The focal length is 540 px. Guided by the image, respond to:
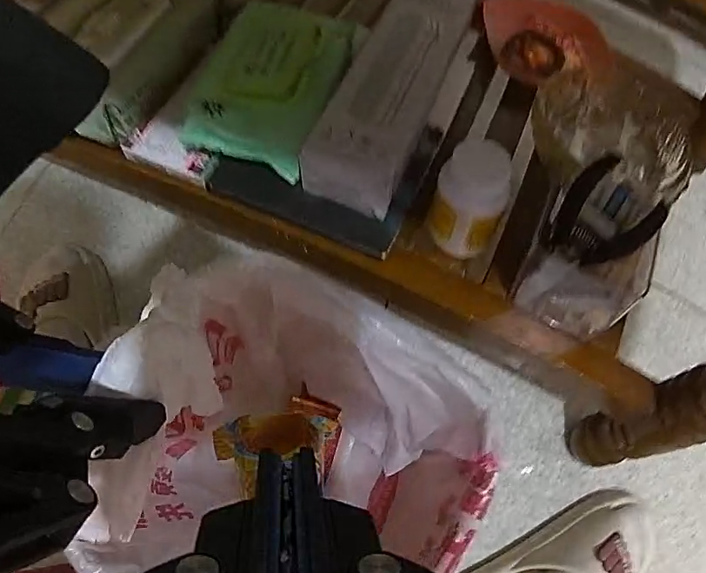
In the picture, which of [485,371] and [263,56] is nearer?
[263,56]

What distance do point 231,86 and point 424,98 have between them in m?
0.14

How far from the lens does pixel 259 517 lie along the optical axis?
92 mm

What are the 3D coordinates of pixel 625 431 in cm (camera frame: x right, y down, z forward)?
(22.7, 11.2, 38.8)

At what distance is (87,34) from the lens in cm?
38.5

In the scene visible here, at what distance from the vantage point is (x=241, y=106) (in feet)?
1.22

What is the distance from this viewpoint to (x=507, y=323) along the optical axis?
0.37m

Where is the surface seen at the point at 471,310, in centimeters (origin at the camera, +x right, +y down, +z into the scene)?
(8.5, 1.6, 37.6)

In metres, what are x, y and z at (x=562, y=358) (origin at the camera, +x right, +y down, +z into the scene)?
(0.152, 0.049, 0.364)

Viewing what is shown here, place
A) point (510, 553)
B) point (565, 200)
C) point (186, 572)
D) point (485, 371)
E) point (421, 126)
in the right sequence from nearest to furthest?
point (186, 572) < point (565, 200) < point (421, 126) < point (510, 553) < point (485, 371)

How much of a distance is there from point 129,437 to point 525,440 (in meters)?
0.45

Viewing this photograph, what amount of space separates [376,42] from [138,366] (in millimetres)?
320

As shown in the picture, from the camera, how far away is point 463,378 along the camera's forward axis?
0.29m

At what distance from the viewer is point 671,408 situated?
0.33 metres

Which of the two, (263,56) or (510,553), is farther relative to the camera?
(510,553)

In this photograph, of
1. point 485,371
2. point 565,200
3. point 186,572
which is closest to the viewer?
point 186,572

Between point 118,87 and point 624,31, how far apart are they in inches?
31.66

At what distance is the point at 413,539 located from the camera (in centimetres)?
34.2

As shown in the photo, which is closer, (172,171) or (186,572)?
(186,572)

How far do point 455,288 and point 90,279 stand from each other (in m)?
0.38

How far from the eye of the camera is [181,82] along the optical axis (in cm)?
43.4

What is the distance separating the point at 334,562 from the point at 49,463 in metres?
0.07

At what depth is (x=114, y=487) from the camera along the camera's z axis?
166 mm
